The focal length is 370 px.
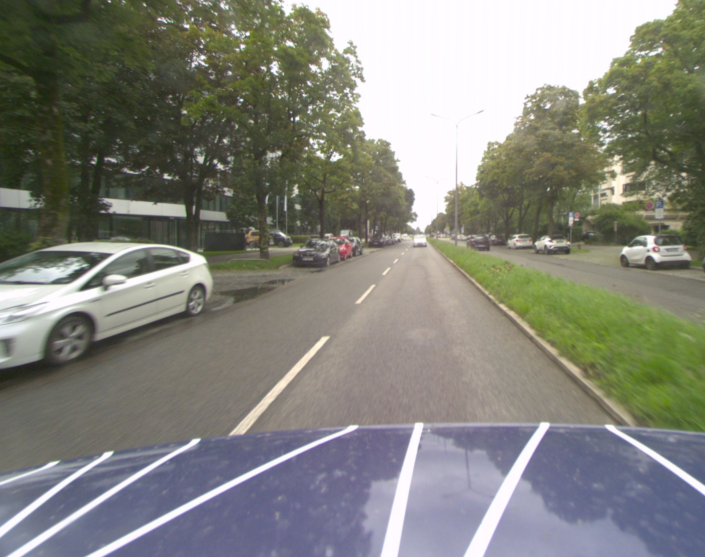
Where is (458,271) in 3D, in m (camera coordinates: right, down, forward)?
(4.42, -0.28, 14.74)

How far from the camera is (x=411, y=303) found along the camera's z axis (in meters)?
8.94

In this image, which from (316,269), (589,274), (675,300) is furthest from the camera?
(316,269)

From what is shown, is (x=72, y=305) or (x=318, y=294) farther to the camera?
(x=318, y=294)

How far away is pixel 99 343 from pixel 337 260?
15.4 metres

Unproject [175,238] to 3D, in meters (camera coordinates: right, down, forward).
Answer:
(-17.86, -4.44, 42.76)

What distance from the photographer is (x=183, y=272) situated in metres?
8.01

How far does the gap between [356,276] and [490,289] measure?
7634mm

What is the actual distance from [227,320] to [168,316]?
119cm

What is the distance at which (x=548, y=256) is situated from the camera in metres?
25.6

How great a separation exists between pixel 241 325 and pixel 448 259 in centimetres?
1549

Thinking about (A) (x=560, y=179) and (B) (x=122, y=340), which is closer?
(B) (x=122, y=340)

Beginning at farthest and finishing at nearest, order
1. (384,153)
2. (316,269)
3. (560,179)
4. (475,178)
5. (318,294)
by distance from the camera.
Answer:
(475,178) > (384,153) > (560,179) > (316,269) > (318,294)

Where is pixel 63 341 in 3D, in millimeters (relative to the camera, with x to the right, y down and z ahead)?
(-3555, 746, 5602)

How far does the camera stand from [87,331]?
591 cm

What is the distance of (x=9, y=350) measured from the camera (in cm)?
507

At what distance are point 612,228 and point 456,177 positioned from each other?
21963 mm

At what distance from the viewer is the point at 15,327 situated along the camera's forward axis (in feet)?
16.9

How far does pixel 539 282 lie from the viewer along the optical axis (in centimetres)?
868

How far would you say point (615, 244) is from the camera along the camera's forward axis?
109ft

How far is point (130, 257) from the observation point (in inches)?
272

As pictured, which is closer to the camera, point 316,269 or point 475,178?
point 316,269

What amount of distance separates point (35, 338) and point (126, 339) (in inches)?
55.3
